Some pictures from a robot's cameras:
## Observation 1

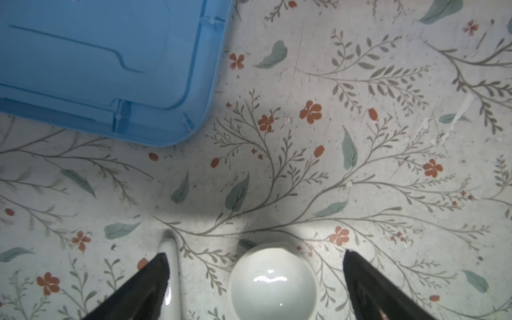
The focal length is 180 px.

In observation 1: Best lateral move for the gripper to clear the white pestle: right.
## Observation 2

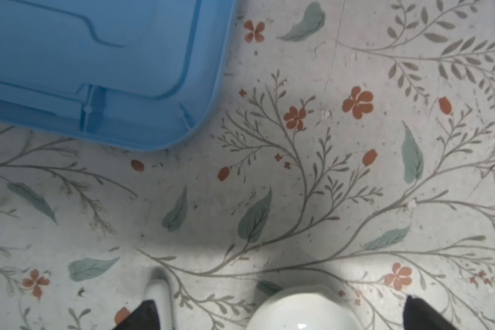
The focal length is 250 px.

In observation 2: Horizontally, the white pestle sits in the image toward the left.
